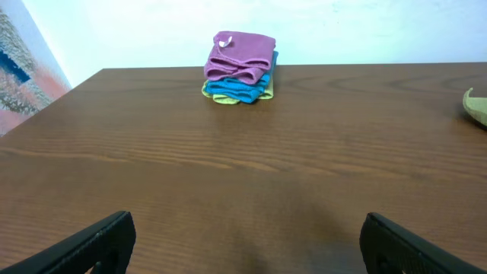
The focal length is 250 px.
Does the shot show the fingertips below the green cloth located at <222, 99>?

yes

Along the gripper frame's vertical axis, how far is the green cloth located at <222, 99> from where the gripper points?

2.7 in down

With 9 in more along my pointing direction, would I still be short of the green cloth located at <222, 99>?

yes

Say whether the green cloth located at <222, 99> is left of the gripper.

yes

